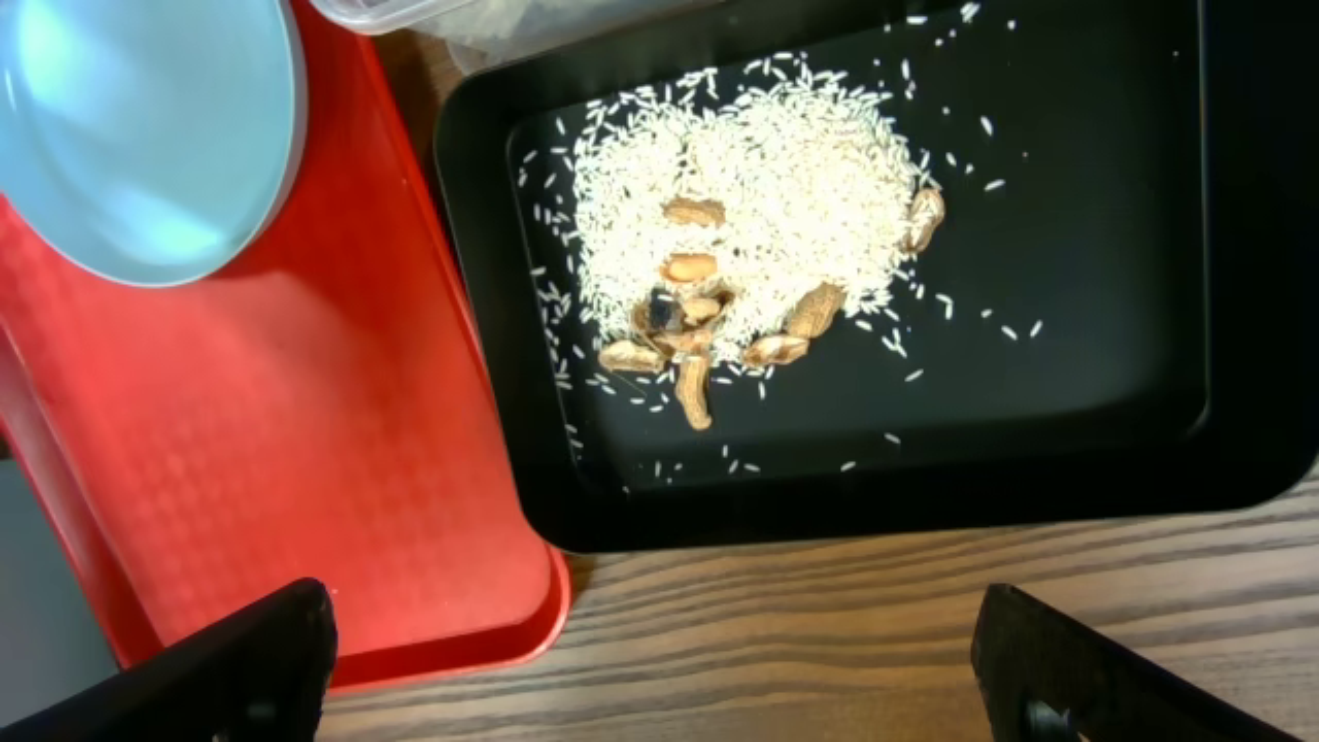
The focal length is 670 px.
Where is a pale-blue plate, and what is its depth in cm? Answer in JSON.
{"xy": [153, 93], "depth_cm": 30.9}
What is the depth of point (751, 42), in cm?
23.8
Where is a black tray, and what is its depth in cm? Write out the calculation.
Location: (1134, 413)
Endpoints: (470, 291), (1296, 233)
Apparent span = sqrt((1296 - 470)^2 + (291 - 233)^2) = 828 px
Actual span: about 27.4 cm
Depth = focal length * actual span / apparent span = 670 * 27.4 / 828 = 22.2 cm
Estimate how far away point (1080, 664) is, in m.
0.07
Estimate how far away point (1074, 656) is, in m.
0.07
